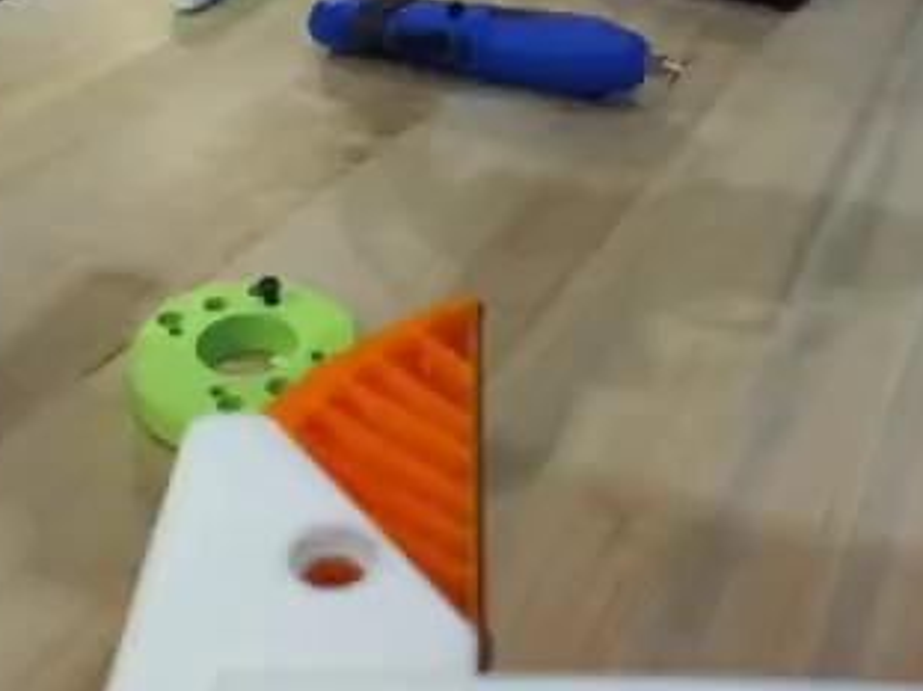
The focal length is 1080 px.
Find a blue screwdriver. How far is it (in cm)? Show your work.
Position in the image: (559, 51)
Endpoints: (310, 17), (680, 69)
Apparent size = √((680 − 310)² + (69 − 17)²) = 374 px
True size ≈ 23.3 cm
Distance = focal length × true size ÷ apparent size = 1080 × 23.3 ÷ 374 = 67.3 cm
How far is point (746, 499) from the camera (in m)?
0.389
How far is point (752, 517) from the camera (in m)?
0.383
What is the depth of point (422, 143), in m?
0.589
